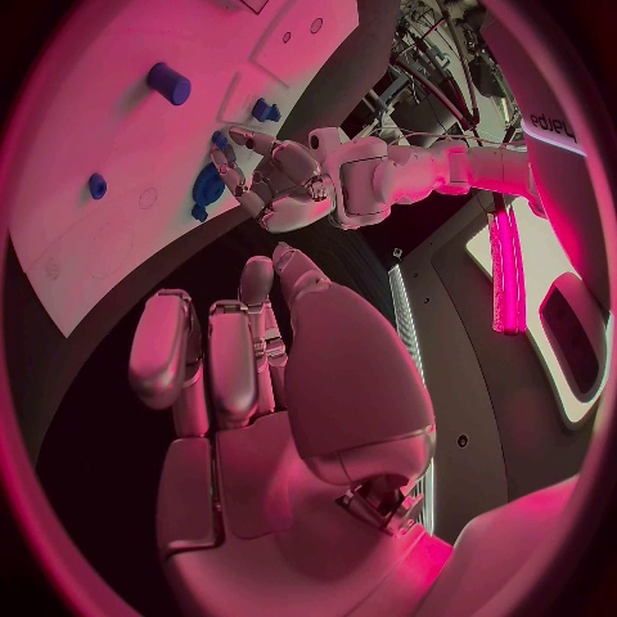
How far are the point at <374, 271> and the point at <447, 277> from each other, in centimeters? 98 centimetres
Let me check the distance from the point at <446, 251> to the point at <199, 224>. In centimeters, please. 277 centimetres
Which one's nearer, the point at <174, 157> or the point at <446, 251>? the point at <174, 157>
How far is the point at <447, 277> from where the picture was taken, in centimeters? 170 centimetres
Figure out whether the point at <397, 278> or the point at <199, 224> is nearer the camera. the point at <199, 224>
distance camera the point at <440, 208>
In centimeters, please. 210 centimetres
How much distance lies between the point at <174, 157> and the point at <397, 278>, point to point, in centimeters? 280 centimetres
